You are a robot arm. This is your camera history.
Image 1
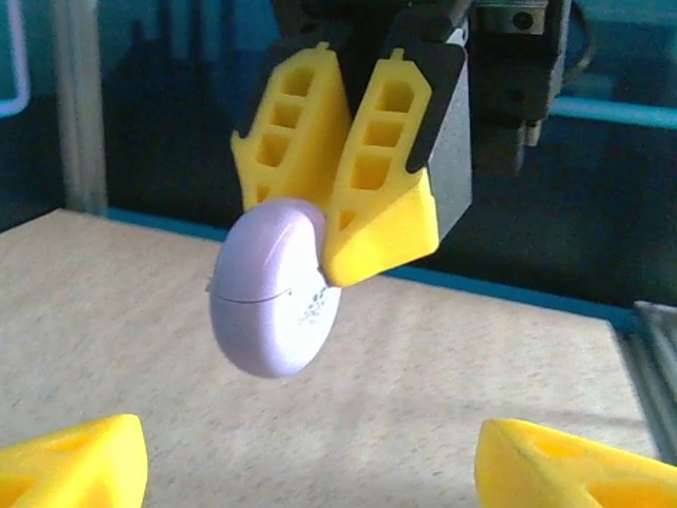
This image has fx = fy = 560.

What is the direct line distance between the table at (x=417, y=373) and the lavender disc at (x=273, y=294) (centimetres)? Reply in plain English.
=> The direct distance between the table at (x=417, y=373) and the lavender disc at (x=273, y=294) works out to 37.0 cm.
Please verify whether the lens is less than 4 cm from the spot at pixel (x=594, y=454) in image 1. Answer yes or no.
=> no
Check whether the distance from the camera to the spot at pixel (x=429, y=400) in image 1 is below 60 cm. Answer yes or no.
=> yes
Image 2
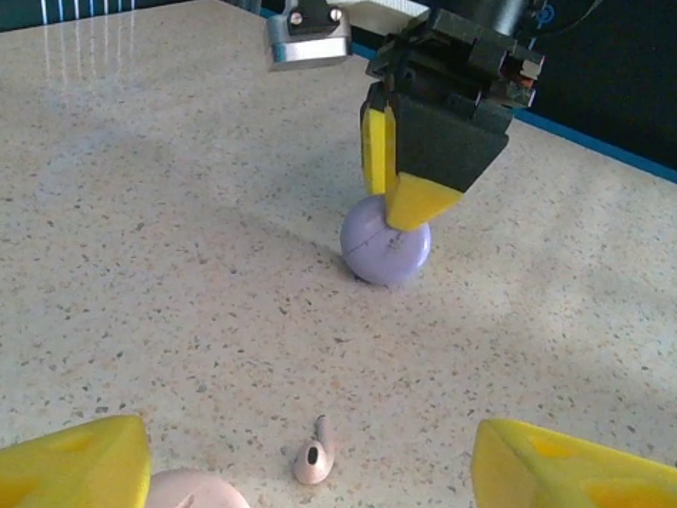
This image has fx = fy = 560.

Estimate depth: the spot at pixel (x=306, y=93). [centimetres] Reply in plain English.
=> Measured from the camera, the spot at pixel (x=306, y=93) is 50.2 cm away.
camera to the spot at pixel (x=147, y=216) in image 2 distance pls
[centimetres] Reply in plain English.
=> Seen from the camera, the spot at pixel (x=147, y=216) in image 2 lies at a depth of 31.4 cm.
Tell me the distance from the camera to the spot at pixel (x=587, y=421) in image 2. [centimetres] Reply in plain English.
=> Relative to the camera, the spot at pixel (x=587, y=421) in image 2 sits at a depth of 26.9 cm.
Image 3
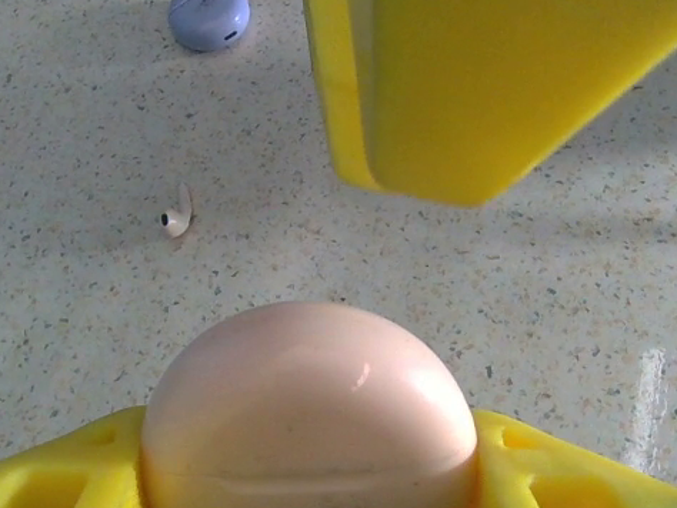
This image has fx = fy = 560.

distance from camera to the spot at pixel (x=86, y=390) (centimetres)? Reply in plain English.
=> The distance between the camera and the spot at pixel (x=86, y=390) comes out to 25.3 cm.
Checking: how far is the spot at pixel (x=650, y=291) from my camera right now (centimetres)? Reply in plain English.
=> The photo places the spot at pixel (x=650, y=291) at a depth of 25.8 cm.
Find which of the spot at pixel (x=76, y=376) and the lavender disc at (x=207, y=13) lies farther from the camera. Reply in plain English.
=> Of the two, the spot at pixel (x=76, y=376) and the lavender disc at (x=207, y=13), the farther is the lavender disc at (x=207, y=13).
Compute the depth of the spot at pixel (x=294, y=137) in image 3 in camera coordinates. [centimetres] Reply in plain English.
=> The distance from the camera to the spot at pixel (x=294, y=137) in image 3 is 30.3 cm.
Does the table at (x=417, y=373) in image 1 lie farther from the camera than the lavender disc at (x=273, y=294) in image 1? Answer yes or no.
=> yes
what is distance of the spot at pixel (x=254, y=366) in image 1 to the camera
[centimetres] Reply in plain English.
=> Looking through the camera, the spot at pixel (x=254, y=366) in image 1 is about 14.1 cm away.
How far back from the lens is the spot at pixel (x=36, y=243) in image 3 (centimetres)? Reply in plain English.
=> The camera is separated from the spot at pixel (x=36, y=243) in image 3 by 28.6 cm.
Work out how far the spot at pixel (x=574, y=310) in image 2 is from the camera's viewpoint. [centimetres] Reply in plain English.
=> The z-distance from the camera to the spot at pixel (x=574, y=310) in image 2 is 33.7 cm.
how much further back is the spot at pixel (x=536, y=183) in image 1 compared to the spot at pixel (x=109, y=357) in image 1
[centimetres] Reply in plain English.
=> The difference in camera distance, the spot at pixel (x=536, y=183) in image 1 minus the spot at pixel (x=109, y=357) in image 1, is 17.9 cm.
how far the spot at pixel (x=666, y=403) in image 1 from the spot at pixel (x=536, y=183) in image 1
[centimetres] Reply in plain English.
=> The distance separating the spot at pixel (x=666, y=403) in image 1 and the spot at pixel (x=536, y=183) in image 1 is roughly 25.5 cm.
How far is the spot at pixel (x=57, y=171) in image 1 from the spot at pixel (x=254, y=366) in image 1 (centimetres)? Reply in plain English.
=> The distance of the spot at pixel (x=57, y=171) in image 1 from the spot at pixel (x=254, y=366) in image 1 is about 71.2 cm.
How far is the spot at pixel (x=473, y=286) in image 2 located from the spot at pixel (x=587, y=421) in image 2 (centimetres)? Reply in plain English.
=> The actual distance between the spot at pixel (x=473, y=286) in image 2 and the spot at pixel (x=587, y=421) in image 2 is close to 9.5 cm.
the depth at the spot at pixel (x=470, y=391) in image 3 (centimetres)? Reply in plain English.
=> The spot at pixel (x=470, y=391) in image 3 lies at roughly 24.5 cm from the camera.
